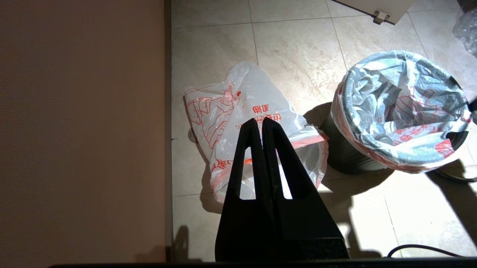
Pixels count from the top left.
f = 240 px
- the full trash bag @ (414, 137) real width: 242 millimetres
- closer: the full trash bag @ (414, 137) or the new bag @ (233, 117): the full trash bag
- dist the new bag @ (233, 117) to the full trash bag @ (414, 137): 367 millimetres
